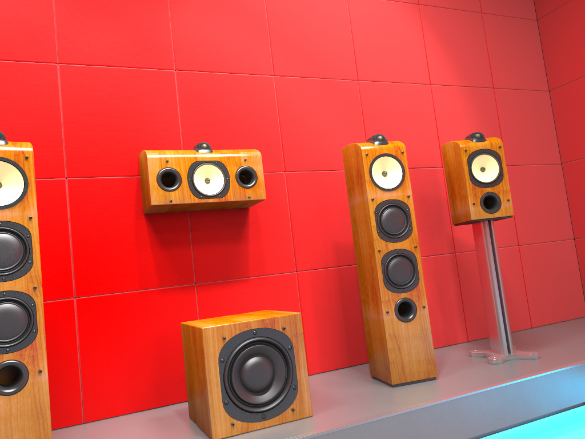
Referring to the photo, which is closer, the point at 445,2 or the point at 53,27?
the point at 53,27

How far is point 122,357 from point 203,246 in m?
0.58

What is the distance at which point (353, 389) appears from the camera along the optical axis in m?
2.08

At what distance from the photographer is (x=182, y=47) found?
240 centimetres

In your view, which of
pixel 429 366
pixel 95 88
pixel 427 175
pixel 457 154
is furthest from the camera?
pixel 427 175

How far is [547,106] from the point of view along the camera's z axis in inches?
133

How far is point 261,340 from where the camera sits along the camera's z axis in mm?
1727

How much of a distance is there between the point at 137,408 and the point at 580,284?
9.11 feet

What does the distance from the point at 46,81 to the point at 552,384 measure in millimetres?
2406

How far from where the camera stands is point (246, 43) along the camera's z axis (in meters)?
2.54

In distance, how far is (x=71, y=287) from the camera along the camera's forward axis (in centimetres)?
207

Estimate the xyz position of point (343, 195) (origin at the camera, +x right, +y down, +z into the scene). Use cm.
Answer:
(26, -13, 265)

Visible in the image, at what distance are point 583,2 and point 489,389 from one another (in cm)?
259

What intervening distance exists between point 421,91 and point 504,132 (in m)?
0.65

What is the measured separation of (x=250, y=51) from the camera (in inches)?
100

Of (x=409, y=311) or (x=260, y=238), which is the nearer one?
(x=409, y=311)

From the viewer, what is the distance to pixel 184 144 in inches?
92.3

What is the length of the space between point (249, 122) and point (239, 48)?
38cm

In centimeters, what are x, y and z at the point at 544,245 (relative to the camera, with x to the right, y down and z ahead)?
(159, 16, 319)

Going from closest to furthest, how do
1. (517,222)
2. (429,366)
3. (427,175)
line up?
(429,366) < (427,175) < (517,222)

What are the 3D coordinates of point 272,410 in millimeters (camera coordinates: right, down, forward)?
(-67, 643, 1710)

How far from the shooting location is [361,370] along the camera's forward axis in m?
2.42

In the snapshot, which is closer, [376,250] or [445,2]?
[376,250]
